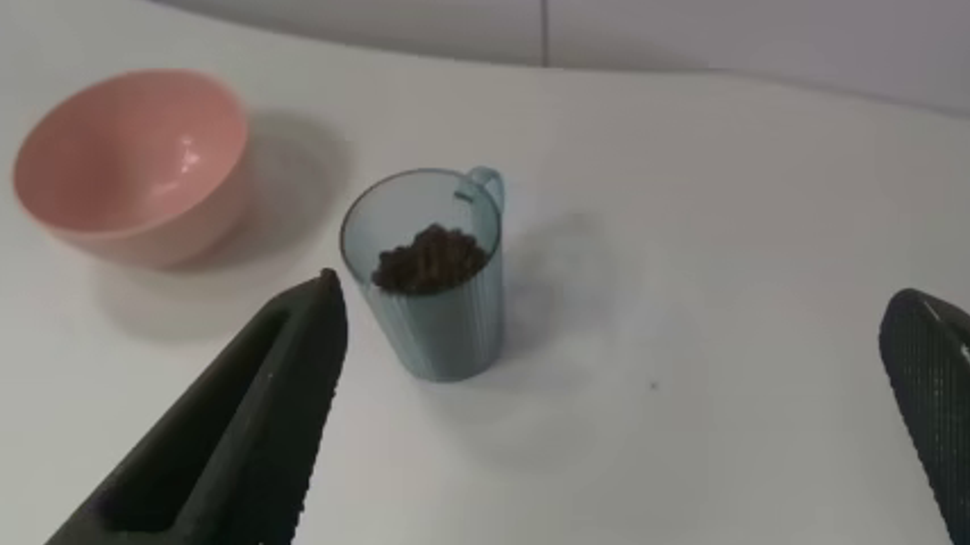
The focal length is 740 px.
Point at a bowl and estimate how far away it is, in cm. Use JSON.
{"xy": [135, 162], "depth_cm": 52.2}
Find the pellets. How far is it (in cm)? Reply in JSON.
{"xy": [428, 260], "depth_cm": 42.0}
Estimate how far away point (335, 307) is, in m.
0.12
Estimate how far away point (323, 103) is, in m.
0.59
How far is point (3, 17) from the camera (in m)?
0.66
